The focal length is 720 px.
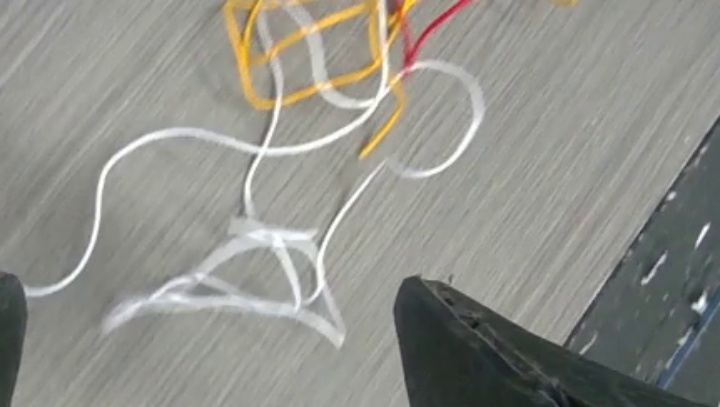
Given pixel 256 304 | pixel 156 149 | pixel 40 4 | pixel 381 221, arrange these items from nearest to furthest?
pixel 40 4 → pixel 156 149 → pixel 256 304 → pixel 381 221

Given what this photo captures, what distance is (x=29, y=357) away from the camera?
0.242m

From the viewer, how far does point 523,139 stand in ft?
1.119

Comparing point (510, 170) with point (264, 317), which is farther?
point (510, 170)

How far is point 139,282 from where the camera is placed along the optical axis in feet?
0.853

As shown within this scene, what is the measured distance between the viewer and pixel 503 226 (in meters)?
0.339

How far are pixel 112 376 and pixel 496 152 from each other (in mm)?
190

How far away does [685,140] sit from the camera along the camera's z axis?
38.8cm

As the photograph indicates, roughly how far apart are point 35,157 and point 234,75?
0.081 metres

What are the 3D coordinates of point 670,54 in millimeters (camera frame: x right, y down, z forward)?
(148, -73, 380)

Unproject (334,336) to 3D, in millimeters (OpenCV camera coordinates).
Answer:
(-11, 55, 301)

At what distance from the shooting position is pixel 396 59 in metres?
0.307

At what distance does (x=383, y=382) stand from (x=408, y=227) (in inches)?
2.63

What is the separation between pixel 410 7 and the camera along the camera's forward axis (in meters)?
0.308

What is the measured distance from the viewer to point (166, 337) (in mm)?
266

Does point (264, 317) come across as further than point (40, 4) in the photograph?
Yes

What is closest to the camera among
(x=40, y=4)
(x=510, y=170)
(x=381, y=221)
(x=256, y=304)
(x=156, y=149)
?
(x=40, y=4)

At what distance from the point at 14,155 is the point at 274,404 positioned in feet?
0.462

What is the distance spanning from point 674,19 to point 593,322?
0.502 feet

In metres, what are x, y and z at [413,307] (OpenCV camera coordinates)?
(0.010, 0.020, 0.143)

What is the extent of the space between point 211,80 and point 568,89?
6.75 inches

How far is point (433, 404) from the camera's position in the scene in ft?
0.428
